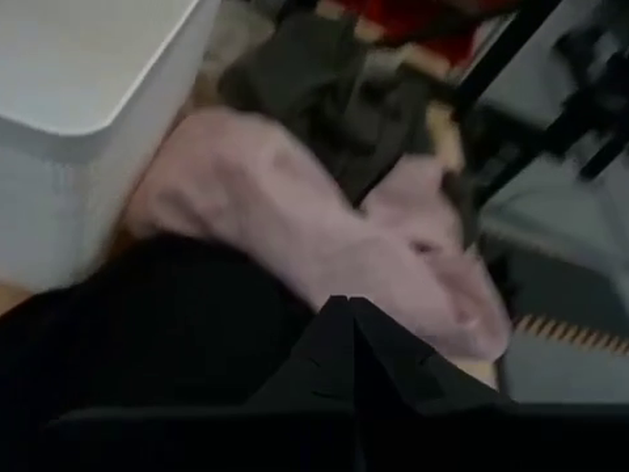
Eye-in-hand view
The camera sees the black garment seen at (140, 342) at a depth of 29.8 cm.
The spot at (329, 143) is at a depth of 50.1 cm.
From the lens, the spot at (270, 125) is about 40.9 cm away.
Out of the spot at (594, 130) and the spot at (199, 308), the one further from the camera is the spot at (594, 130).
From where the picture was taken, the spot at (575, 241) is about 255.0 cm away.
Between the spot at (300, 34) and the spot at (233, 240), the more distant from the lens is the spot at (300, 34).
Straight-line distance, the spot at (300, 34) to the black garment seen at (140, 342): 50.1 cm.
